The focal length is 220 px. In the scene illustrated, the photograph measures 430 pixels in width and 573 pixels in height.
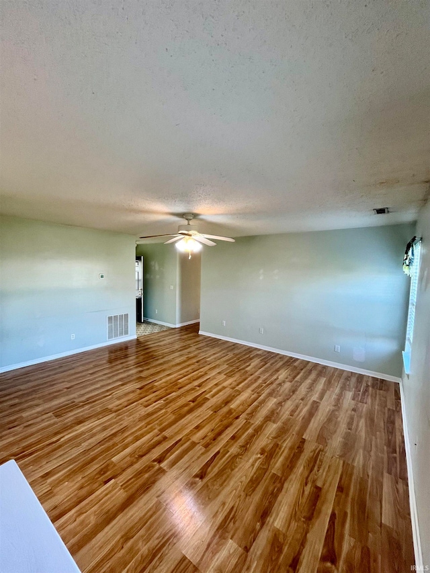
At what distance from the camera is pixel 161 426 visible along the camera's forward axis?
2.50m

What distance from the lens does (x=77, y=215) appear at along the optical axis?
133 inches

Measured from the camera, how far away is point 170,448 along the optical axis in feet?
7.21

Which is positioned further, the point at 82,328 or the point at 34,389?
the point at 82,328

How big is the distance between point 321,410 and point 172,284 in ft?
16.3

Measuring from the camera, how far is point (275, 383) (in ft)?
11.7

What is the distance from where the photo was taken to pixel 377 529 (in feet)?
5.10

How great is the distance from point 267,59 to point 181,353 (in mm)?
4674

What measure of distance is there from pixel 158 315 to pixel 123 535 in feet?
19.6

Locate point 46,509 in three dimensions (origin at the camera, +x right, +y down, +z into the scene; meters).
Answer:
(-1.22, 1.61, 1.60)

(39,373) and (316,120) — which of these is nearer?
(316,120)

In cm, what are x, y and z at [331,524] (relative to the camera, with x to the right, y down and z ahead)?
(83, 169, 158)

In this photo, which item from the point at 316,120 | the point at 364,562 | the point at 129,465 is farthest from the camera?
the point at 129,465

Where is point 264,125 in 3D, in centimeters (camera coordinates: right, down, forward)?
(27, -88, 121)

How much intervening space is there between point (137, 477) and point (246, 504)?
0.92 m

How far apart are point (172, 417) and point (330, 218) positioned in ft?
11.3

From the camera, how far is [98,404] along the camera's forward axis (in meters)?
2.89

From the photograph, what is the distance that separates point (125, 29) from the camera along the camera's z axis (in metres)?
0.73

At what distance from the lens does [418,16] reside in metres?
0.66

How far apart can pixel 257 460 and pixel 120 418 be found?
1.61m

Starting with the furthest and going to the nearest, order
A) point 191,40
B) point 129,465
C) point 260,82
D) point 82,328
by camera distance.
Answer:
point 82,328 → point 129,465 → point 260,82 → point 191,40

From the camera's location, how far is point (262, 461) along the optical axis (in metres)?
2.09
